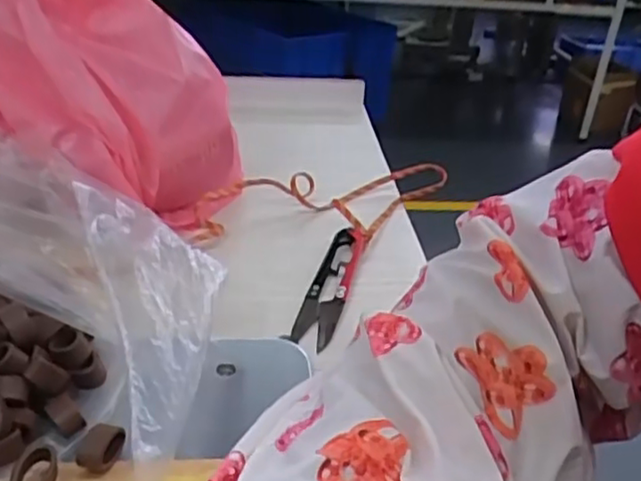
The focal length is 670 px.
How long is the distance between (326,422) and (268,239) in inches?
8.55

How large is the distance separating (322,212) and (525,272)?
219 mm

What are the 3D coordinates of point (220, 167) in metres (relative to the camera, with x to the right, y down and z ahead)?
(-0.066, -0.048, 0.445)

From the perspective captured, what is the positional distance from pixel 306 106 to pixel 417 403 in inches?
18.09

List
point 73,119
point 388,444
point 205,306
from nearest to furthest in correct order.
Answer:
point 388,444, point 205,306, point 73,119

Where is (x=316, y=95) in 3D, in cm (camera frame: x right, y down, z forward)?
(-0.4, -13.4, 62.2)

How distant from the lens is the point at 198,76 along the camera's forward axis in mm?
424

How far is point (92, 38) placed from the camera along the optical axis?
1.327ft

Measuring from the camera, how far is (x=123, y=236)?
315 mm

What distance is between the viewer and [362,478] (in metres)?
0.192

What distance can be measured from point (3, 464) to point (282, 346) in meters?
0.133

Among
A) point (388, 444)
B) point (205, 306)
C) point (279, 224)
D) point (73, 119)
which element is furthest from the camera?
point (279, 224)

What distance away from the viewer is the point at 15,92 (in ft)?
1.239

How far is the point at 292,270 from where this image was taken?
396mm

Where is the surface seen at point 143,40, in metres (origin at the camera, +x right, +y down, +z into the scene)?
(-0.106, -0.120, 0.403)

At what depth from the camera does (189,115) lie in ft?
1.362

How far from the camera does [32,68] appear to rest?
1.217 feet

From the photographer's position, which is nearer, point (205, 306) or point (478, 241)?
point (478, 241)

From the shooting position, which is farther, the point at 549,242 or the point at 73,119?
the point at 73,119

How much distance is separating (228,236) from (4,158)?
133 mm

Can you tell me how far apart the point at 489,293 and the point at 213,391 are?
135 millimetres

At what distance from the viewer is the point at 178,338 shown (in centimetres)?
27.6

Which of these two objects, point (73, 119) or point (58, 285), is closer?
point (58, 285)
